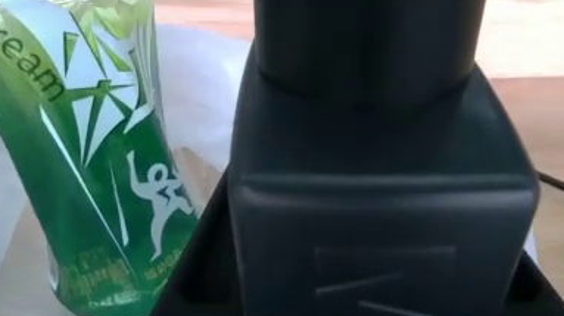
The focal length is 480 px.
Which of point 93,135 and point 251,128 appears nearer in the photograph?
point 251,128

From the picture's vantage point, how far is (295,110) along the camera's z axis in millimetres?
67

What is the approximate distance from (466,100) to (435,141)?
0.038 feet

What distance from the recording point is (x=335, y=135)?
62mm

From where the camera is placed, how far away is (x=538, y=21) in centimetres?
40.9

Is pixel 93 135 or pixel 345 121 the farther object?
pixel 93 135

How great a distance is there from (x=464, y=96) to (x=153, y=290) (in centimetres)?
16.5

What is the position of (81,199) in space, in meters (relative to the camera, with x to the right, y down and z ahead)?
(-0.071, 0.015, 0.175)

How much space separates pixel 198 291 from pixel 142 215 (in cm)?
11.2

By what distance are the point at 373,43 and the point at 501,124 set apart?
0.80 inches

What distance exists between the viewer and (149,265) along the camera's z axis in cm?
19.5

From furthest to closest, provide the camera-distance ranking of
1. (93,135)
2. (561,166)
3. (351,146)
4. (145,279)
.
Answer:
1. (561,166)
2. (145,279)
3. (93,135)
4. (351,146)

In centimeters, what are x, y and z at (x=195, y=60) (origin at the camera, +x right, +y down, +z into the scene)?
(-4.8, -5.3, 27.2)

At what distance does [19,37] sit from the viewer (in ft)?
0.475

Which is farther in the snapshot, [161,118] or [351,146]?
[161,118]

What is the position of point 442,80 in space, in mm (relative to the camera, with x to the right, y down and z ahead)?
(22, -11, 66)

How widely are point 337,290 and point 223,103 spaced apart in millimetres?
226

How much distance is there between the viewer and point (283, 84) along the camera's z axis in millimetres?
70

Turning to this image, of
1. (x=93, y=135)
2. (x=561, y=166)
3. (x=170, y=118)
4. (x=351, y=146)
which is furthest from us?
(x=561, y=166)

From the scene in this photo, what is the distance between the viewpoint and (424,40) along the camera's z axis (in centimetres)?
6.2

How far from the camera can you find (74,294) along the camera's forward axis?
199 mm

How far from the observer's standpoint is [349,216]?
0.056 meters

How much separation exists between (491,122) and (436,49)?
0.040 ft
